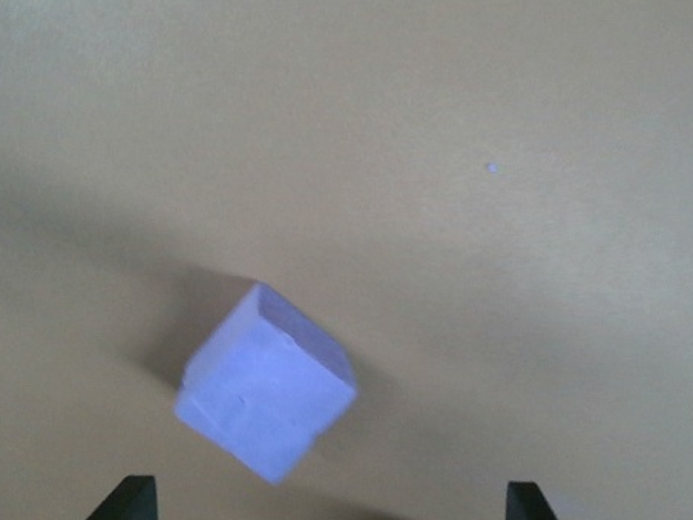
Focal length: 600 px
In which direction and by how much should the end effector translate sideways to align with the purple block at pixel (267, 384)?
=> Left 3.5 cm
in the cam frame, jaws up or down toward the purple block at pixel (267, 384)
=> Up
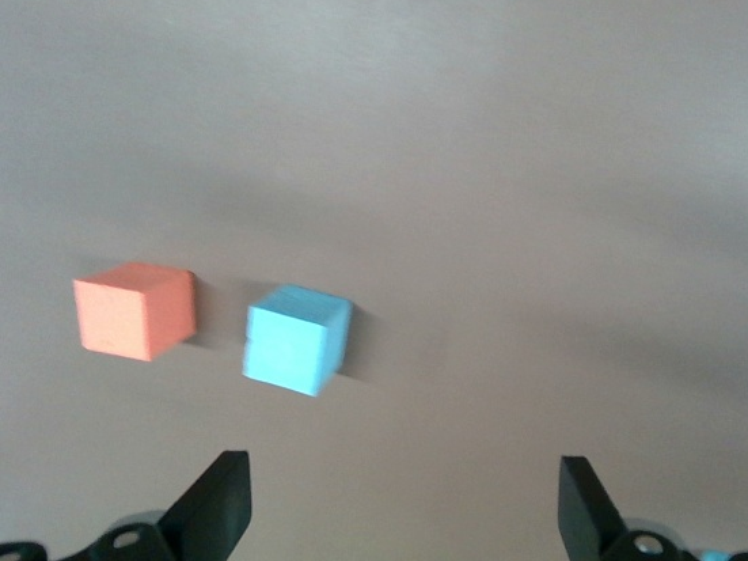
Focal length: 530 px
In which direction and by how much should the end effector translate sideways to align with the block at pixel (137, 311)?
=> Left 22.5 cm
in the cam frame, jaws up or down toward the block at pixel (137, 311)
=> Up
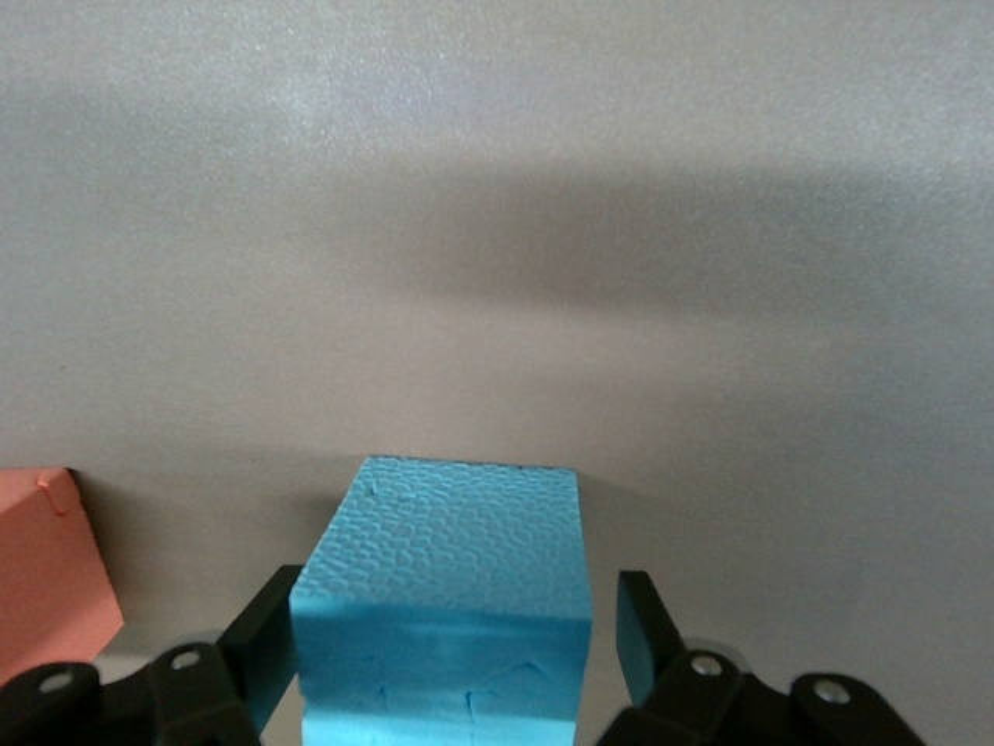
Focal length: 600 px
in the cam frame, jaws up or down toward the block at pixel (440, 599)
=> Up
